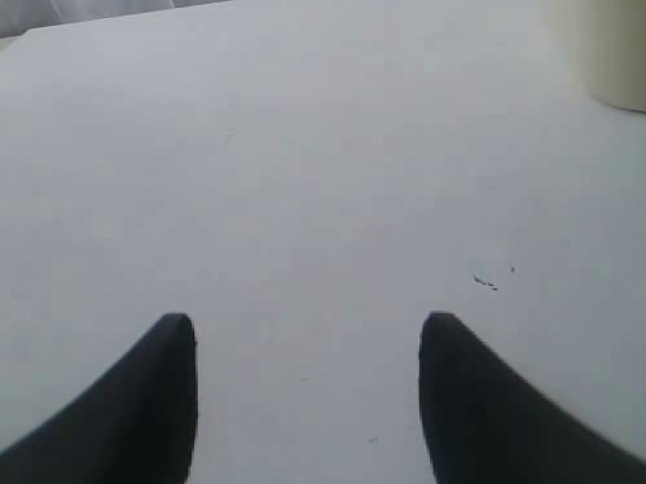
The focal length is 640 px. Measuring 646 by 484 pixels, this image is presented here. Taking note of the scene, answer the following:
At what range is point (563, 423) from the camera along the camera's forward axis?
0.08m

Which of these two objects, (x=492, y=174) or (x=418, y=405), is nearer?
(x=418, y=405)

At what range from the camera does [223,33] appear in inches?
26.56

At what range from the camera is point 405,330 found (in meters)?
0.30

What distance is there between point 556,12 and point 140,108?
13.80 inches

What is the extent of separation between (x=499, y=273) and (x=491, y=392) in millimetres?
234

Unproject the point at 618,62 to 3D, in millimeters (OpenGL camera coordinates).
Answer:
(174, 106, -380)

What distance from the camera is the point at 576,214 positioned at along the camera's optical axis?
33.8cm

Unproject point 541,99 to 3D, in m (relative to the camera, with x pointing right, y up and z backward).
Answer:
(0.148, 0.097, -0.434)

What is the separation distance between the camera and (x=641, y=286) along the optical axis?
0.961 ft

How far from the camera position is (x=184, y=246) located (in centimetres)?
38.2

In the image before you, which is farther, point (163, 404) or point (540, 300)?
point (540, 300)

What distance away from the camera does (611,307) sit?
287mm

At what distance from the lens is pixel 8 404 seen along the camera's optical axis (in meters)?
0.31

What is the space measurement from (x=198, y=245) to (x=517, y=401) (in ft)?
1.01

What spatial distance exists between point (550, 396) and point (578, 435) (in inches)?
7.48

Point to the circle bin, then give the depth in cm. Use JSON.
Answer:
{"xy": [624, 9], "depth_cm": 35.2}

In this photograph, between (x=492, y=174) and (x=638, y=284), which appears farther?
(x=492, y=174)
